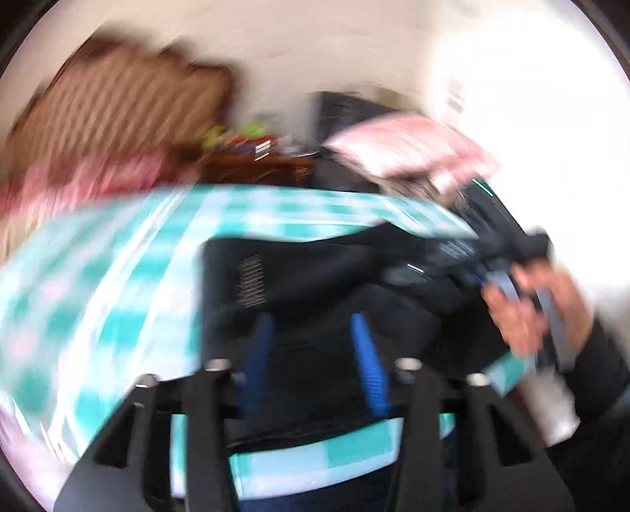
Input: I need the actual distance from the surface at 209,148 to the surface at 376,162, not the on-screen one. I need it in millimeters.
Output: 938 mm
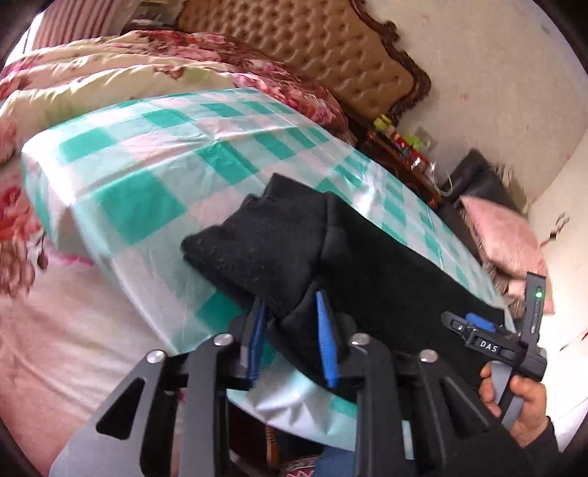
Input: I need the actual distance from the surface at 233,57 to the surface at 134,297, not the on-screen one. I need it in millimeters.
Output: 1240 mm
